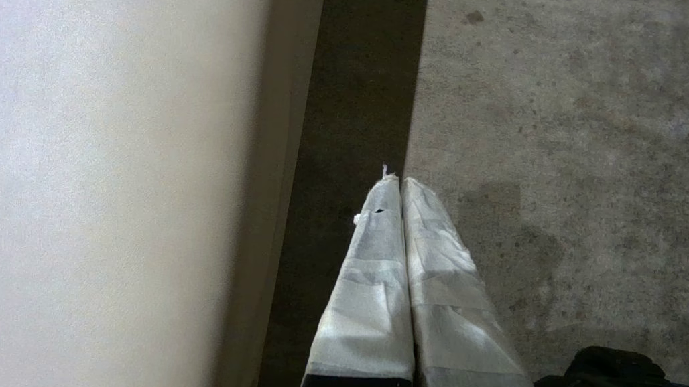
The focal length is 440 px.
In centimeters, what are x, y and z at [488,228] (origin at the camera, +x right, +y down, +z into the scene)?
(20.1, 5.0, 59.3)

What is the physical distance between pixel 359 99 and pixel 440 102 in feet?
0.374

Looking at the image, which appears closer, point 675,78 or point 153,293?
point 153,293

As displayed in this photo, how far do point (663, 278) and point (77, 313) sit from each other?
694mm

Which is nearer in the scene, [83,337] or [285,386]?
[83,337]

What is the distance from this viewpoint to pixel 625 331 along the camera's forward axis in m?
0.576

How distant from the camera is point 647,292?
580 mm

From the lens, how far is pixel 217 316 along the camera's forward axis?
18.2 centimetres

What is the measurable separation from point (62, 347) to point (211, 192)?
80 mm

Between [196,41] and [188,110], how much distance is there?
0.028m

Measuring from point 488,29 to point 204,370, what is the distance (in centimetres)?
60.0

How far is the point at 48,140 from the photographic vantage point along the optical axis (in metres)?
0.167

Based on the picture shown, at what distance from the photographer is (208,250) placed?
178 millimetres

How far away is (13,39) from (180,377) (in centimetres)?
14.3

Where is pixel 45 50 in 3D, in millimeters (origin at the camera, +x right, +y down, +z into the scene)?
(-112, -54, 169)

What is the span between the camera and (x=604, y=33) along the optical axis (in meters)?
0.618

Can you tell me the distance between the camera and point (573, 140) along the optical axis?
60.3 centimetres

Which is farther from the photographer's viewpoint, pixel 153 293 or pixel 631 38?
pixel 631 38

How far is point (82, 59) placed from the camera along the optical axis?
17.0 centimetres

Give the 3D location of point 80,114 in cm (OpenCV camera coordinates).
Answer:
(-9.9, -2.9, 16.9)

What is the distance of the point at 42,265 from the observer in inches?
6.45
